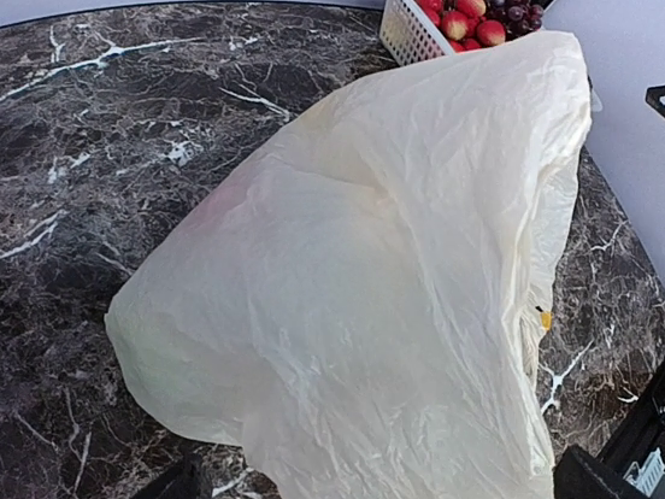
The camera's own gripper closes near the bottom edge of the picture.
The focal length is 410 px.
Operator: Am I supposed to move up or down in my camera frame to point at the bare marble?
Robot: up
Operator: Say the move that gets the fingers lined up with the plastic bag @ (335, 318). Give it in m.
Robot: left 0.018 / up 0.005
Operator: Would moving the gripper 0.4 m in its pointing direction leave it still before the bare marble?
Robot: No
